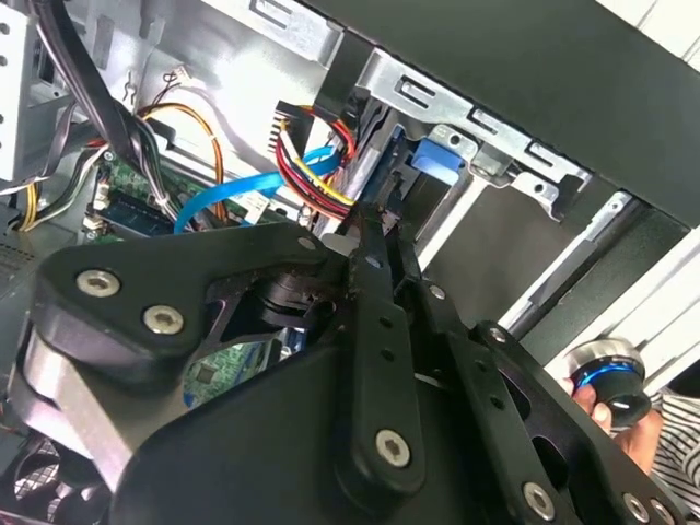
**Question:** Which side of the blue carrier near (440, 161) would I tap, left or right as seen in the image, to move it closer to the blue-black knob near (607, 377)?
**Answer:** left

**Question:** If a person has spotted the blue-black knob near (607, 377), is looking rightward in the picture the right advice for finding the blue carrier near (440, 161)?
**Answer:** no

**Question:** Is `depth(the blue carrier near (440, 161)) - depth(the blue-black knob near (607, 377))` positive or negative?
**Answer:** negative

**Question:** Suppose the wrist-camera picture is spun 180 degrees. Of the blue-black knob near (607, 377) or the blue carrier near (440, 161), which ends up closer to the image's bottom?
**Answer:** the blue carrier

